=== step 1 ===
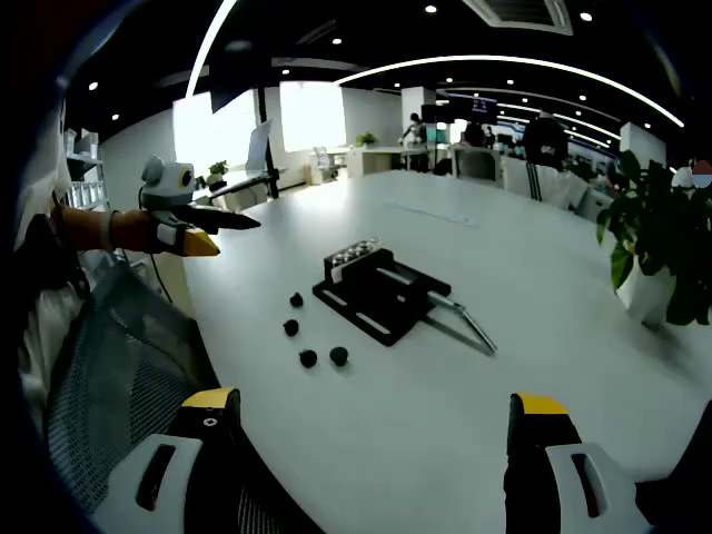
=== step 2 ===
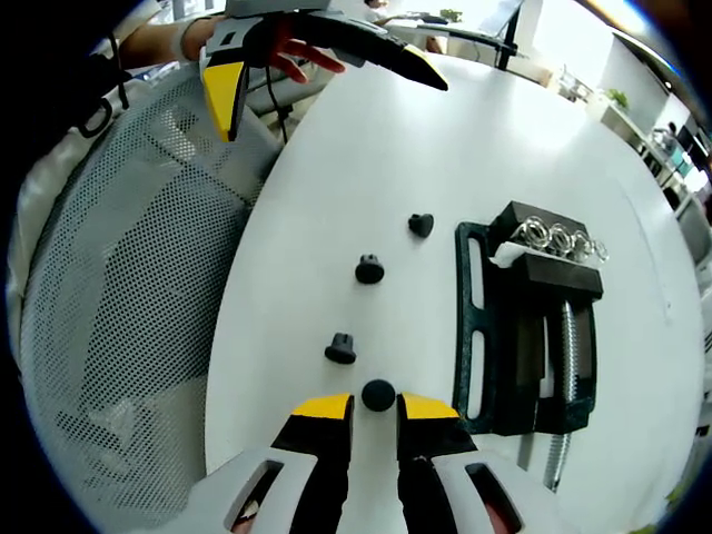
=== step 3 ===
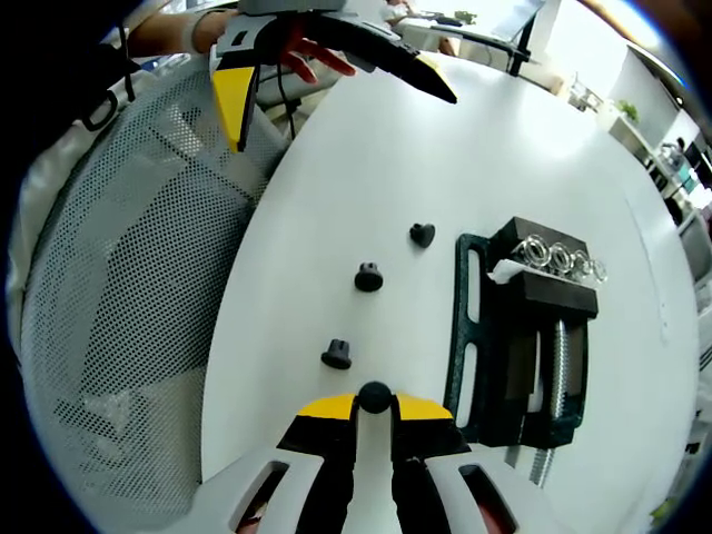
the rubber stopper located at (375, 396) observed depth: 117 millimeters
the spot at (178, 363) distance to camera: 152 millimeters
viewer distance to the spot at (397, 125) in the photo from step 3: 232 millimeters
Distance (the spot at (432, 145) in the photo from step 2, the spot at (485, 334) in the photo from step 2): 196 millimeters
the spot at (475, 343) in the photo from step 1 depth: 243 millimeters
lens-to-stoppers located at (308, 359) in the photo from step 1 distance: 228 millimeters
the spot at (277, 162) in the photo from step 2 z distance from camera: 211 millimeters
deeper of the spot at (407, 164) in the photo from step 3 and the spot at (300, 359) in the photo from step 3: the spot at (407, 164) in the photo from step 3
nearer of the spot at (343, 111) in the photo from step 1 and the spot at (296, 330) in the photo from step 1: the spot at (296, 330) in the photo from step 1
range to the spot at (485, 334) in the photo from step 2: 141 millimeters
